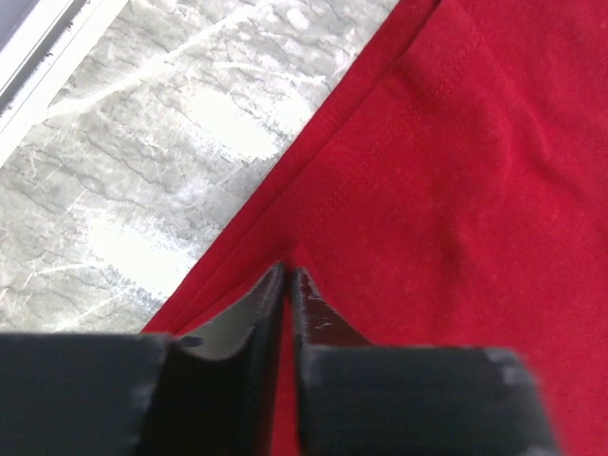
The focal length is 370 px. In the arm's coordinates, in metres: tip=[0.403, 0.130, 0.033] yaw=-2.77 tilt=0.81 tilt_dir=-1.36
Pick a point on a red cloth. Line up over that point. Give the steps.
Red cloth: pixel (438, 199)
Where the gripper would land: (283, 267)
Error right in the image ≈ 0.071 m
Error up in the image ≈ 0.031 m
Image right, in the arm's axes = (cos(yaw), sin(yaw)) = (cos(-2.77), sin(-2.77)) = (-0.932, -0.363)
Image up, in the arm's axes = (-sin(yaw), cos(yaw)) = (0.363, -0.932)
Move = error right · image right + error up · image up = 0.071 · (-0.932, -0.363) + 0.031 · (0.363, -0.932) = (-0.055, -0.055) m
New position = tip + move = (0.403, 0.130) + (-0.055, -0.055) = (0.348, 0.075) m
Distance to move = √((-0.055)² + (-0.055)²) = 0.078 m
Lined up before the move (within 0.02 m)? 0.078 ≥ 0.02, so no
